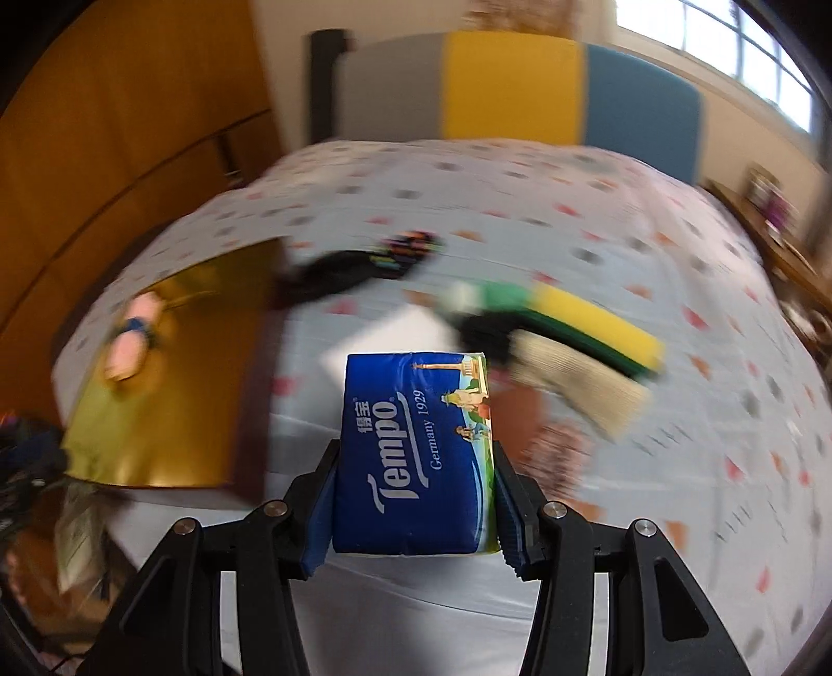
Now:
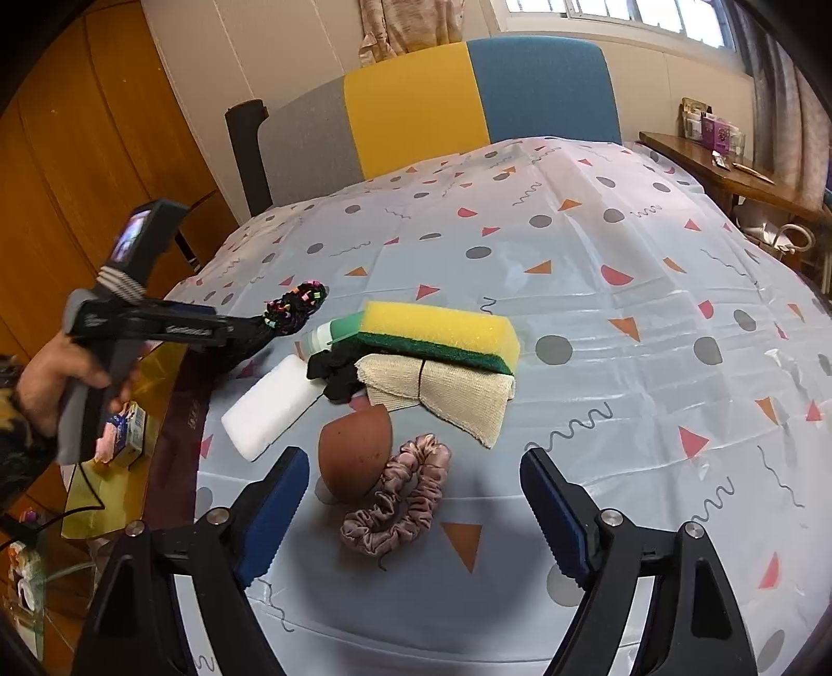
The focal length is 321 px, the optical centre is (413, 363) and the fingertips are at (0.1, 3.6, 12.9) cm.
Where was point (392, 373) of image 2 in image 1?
[548, 356]
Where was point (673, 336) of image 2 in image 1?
[729, 384]
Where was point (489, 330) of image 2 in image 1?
[643, 345]
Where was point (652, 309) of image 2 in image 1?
[717, 356]
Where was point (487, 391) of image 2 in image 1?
[625, 393]
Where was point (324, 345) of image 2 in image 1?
[474, 309]
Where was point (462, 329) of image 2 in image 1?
[620, 334]
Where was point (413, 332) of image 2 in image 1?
[579, 324]
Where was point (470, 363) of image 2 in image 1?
[617, 365]
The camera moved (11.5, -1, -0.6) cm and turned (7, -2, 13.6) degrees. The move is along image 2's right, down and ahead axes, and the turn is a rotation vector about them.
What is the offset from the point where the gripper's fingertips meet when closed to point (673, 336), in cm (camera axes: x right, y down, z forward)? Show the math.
Same point in image 1: (729, 384)
Lens distortion: too large to triangulate
Estimated depth ≈ 20.0 cm
Right of the camera ≈ 21.5 cm
Down from the camera ≈ -2.2 cm
Offset = (right, down, depth) - fingertips = (21.5, -2.2, 20.0) - (0.1, 3.6, 12.9) = (21.4, -5.8, 7.1) cm
Is that point where the fingertips would close? no
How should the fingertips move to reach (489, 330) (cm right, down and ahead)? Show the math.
Same point in image 1: (643, 345)
Lens distortion: too large to triangulate
Estimated depth ≈ 17.9 cm
Right of the camera = (x - centre x) * depth / focal length = (489 - 413) * 17.9 / 321 = 4.2 cm
Down from the camera = (y - centre y) * depth / focal length = (330 - 363) * 17.9 / 321 = -1.8 cm
Offset = (right, down, depth) - fingertips = (4.2, -1.8, 17.9) - (0.1, 3.6, 12.9) = (4.1, -5.4, 5.0) cm
Is that point where the fingertips would close? no
